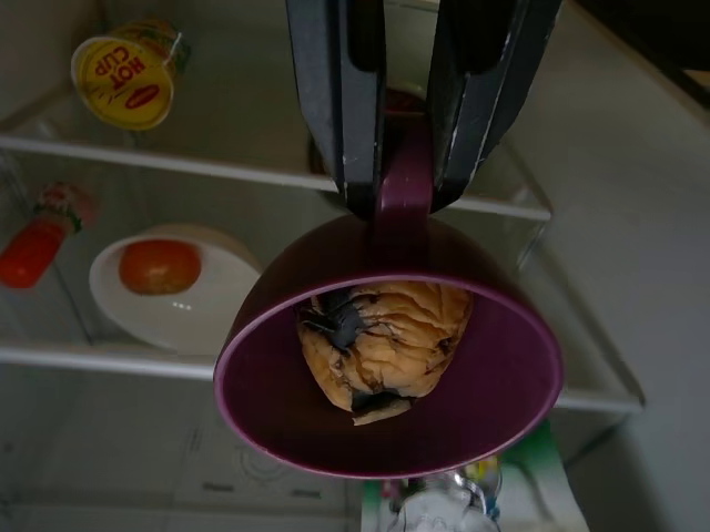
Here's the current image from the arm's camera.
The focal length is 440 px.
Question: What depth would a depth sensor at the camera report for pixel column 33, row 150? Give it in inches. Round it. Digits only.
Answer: 12

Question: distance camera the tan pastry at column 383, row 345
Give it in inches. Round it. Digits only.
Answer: 5

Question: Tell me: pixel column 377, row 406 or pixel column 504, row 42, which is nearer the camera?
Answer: pixel column 504, row 42

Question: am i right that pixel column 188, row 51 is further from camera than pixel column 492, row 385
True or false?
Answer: True

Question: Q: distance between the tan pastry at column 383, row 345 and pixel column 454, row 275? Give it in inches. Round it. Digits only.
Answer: 2

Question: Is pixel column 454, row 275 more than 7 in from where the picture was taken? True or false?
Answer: False

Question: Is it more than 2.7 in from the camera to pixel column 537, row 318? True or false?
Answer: True

